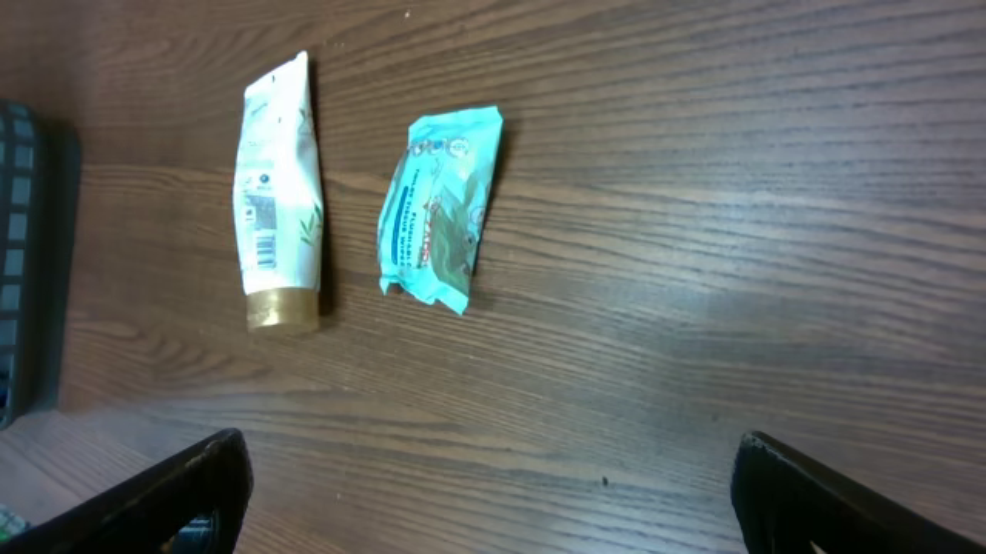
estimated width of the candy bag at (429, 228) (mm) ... 61
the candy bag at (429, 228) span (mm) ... 121
